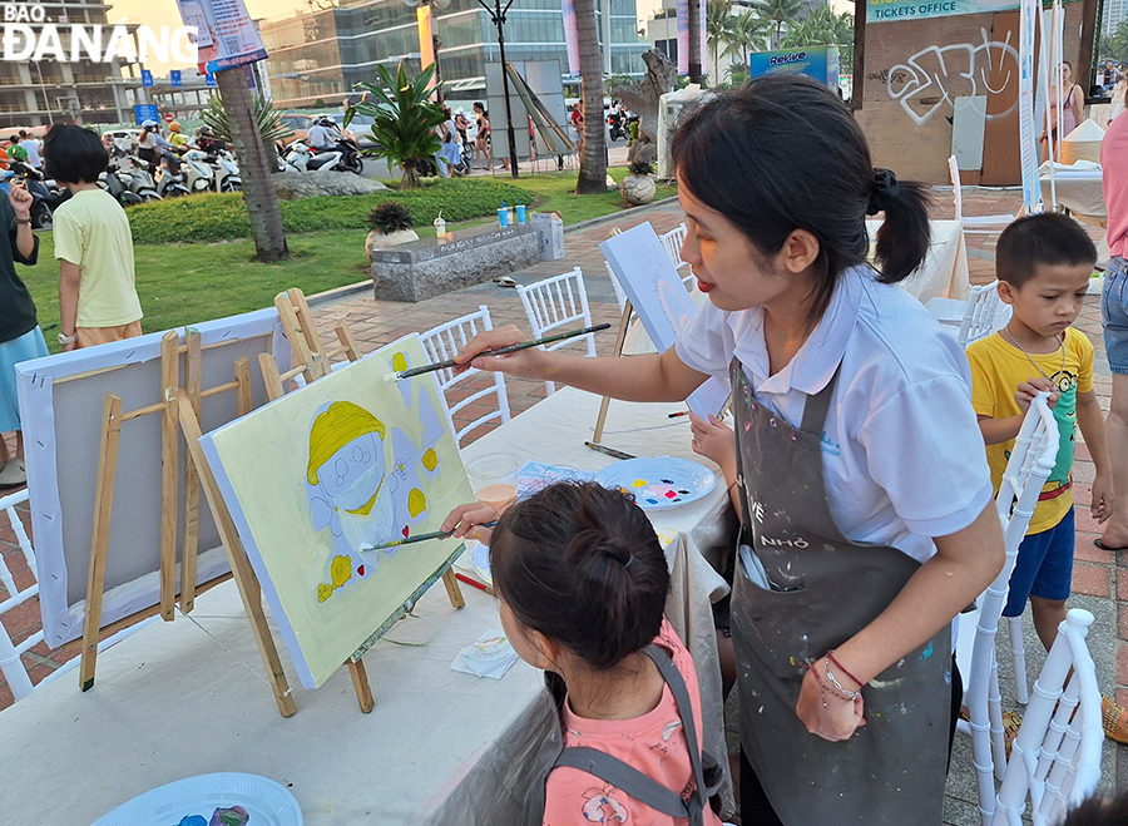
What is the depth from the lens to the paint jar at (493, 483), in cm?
217.6
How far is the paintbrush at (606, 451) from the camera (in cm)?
224.6
